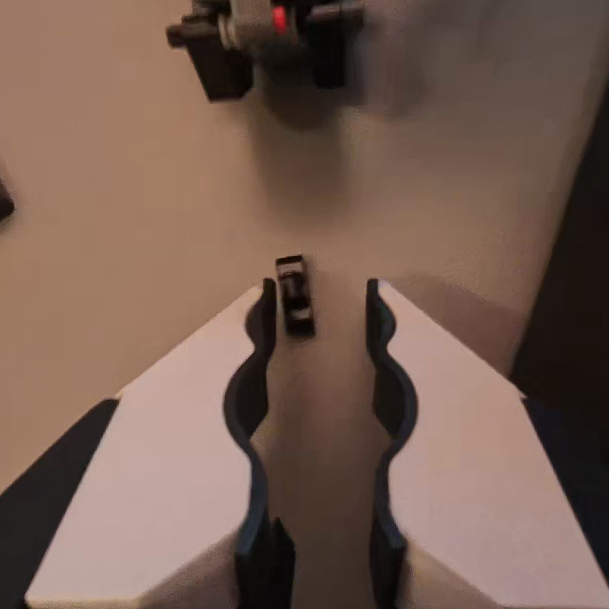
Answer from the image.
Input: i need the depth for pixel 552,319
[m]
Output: 0.144 m.
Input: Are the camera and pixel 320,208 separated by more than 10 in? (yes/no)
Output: No.
